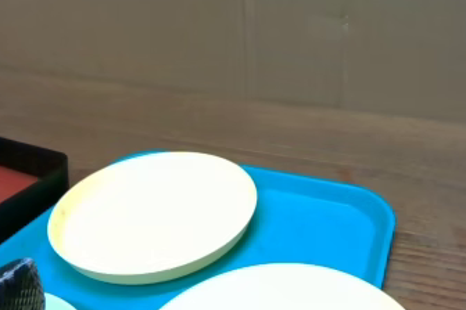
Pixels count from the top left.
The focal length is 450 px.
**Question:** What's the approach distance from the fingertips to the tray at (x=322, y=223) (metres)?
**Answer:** 0.250 m

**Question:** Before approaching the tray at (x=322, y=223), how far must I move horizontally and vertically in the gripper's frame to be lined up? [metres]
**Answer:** right: 0.057 m / down: 0.176 m

